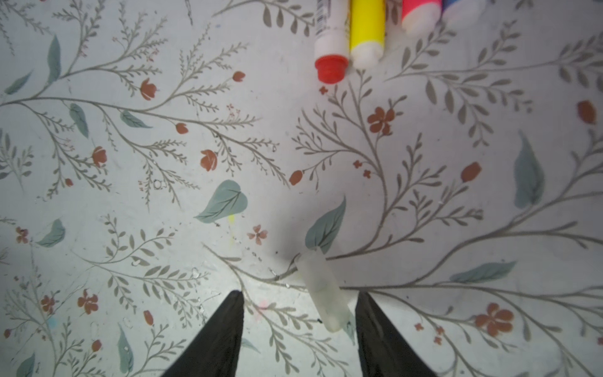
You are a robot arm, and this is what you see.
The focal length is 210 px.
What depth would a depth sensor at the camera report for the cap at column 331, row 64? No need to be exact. About 0.10 metres
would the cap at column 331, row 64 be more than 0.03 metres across No
